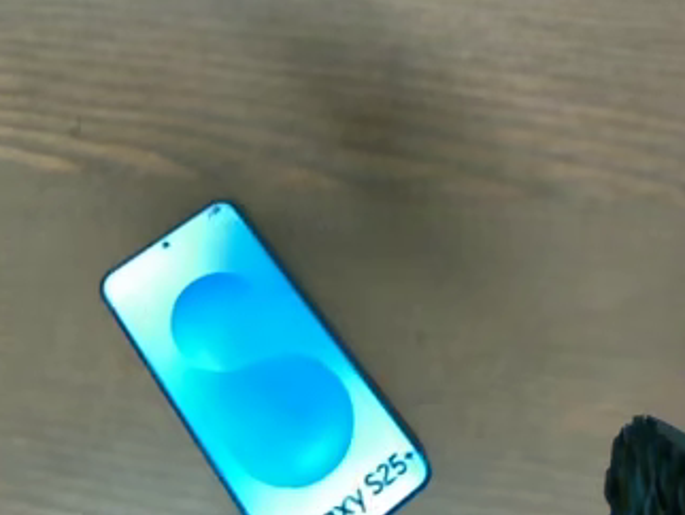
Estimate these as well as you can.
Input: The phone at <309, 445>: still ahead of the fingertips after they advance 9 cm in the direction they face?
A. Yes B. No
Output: A.
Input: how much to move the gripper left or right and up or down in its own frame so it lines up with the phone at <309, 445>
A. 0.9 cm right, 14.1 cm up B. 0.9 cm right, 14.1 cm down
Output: B.
